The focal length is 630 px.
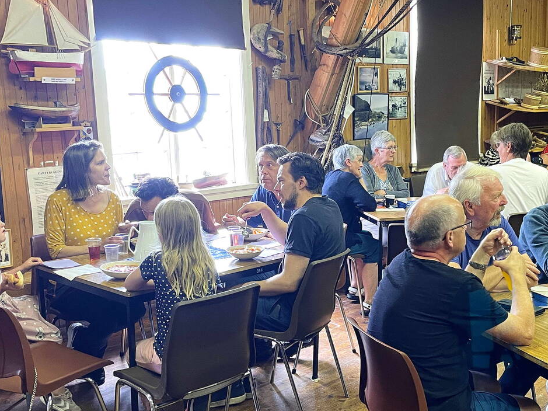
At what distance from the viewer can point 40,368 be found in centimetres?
280

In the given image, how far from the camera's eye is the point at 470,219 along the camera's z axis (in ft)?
9.50

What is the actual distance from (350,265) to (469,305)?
10.3 feet

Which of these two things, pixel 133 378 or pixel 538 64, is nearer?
pixel 133 378

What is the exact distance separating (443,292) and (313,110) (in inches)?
165

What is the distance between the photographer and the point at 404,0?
700 centimetres

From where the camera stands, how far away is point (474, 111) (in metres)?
7.91

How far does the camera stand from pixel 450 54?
752cm

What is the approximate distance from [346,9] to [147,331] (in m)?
3.24

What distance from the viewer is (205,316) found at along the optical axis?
7.89 ft

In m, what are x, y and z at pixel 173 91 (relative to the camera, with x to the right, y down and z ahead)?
(-0.82, -0.94, 5.31)

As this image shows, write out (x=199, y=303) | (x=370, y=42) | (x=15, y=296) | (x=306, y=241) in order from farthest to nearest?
(x=370, y=42) → (x=15, y=296) → (x=306, y=241) → (x=199, y=303)

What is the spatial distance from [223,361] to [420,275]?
0.95 metres

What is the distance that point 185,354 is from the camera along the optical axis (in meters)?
2.44

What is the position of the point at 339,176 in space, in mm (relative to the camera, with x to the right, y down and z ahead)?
(481, -210, 4610)

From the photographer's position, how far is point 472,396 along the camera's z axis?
221 centimetres

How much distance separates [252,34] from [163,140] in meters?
1.26

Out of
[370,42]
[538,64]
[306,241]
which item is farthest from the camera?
[538,64]

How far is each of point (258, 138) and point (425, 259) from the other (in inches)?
154

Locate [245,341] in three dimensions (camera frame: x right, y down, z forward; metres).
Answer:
(-0.12, 0.57, 2.64)

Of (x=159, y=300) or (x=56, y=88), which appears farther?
(x=56, y=88)

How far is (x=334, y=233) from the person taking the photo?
3199mm

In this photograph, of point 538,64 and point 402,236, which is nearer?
point 402,236
